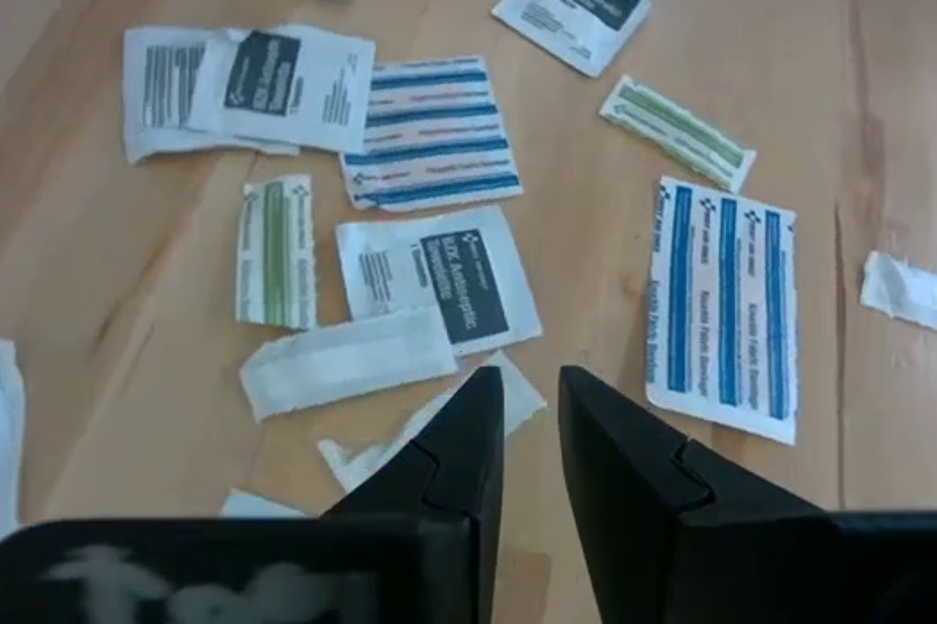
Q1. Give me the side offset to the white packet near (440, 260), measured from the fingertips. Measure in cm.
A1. 2.6 centimetres to the left

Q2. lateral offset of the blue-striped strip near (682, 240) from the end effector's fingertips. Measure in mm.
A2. 58 millimetres to the right

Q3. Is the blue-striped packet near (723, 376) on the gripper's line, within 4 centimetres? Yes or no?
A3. no

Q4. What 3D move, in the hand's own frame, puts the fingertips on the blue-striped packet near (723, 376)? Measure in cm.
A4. 6.6 centimetres to the right, 3.5 centimetres down and 7.3 centimetres forward

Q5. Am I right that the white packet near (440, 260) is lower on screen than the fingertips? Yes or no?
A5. no

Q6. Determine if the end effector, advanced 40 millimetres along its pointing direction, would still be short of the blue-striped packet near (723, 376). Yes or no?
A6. yes

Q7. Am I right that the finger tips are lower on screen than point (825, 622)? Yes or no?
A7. no

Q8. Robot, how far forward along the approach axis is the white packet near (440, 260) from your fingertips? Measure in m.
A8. 0.085 metres

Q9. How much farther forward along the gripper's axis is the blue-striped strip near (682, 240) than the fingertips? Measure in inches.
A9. 4.2 inches

